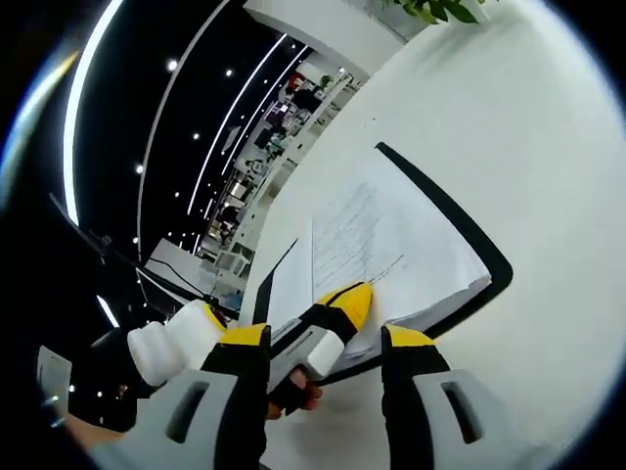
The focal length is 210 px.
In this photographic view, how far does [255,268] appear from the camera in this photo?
726 mm

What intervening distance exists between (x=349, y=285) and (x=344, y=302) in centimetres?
5.3

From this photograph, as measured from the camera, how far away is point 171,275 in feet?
12.571

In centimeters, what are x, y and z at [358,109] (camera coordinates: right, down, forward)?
(12.7, -45.3, 60.4)

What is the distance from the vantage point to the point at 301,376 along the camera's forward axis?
11.5 cm

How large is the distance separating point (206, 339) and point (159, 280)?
1.830ft

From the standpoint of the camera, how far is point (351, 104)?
0.750 meters

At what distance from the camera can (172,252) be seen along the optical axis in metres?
4.094

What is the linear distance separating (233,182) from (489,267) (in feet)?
19.526

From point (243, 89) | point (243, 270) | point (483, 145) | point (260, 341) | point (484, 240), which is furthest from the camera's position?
point (243, 89)

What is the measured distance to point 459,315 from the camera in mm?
110

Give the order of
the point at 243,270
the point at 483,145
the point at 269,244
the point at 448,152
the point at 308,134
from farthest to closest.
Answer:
the point at 243,270 → the point at 308,134 → the point at 269,244 → the point at 448,152 → the point at 483,145

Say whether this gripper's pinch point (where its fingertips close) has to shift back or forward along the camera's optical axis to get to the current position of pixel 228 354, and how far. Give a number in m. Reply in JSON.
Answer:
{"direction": "back", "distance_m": 0.050}

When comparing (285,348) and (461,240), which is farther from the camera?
(285,348)

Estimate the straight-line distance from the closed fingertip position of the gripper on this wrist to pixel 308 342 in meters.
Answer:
0.017

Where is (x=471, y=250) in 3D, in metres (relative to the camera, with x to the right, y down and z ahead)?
(0.101, 0.007, 0.113)

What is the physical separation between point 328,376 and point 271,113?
211.25 inches

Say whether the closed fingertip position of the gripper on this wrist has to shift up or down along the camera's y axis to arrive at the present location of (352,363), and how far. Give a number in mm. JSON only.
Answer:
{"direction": "down", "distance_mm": 49}

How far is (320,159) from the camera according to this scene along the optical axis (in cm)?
67.5

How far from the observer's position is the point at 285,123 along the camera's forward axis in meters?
4.214

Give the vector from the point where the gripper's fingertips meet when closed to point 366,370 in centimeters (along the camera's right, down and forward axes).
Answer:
(3.5, 5.1, 2.5)

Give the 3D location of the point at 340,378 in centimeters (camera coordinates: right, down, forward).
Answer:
(1.9, 13.3, 16.7)

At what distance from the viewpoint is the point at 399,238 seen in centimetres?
17.8

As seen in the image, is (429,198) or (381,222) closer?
(429,198)

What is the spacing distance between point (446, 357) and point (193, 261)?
525.5 cm

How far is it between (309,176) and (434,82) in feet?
1.631

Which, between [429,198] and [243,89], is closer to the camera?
[429,198]
